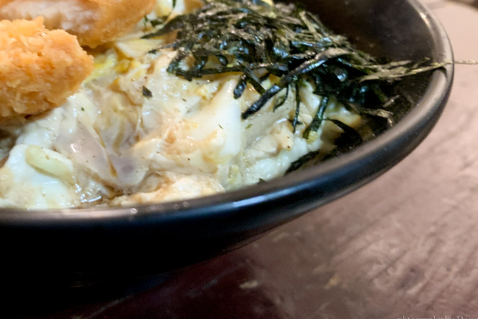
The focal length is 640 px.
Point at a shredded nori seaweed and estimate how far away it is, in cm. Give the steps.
Position in the image: (281, 55)
Endpoints: (157, 28), (442, 66)
Apparent span = sqrt((442 - 157)^2 + (66 - 28)^2) = 288 px
True span ≈ 8.4 cm
Distance from the camera = focal length * true span / apparent span = 640 * 8.4 / 288 = 18.7 cm
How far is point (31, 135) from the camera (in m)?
0.169
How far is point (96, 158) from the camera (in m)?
0.173
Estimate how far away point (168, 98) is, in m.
0.180
